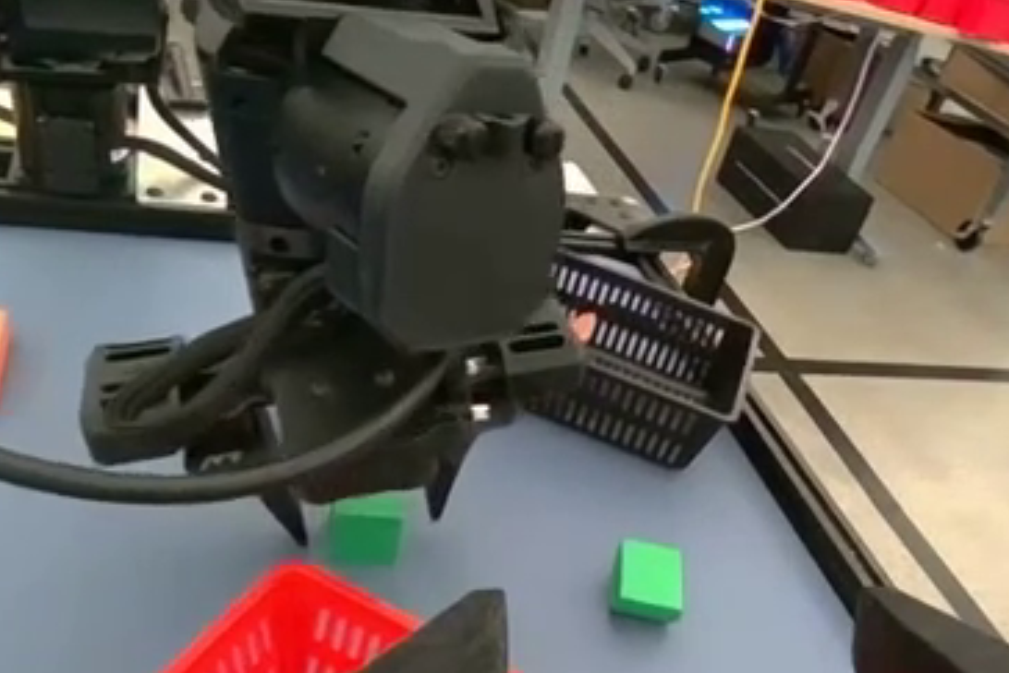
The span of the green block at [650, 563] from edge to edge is 3.1 cm.
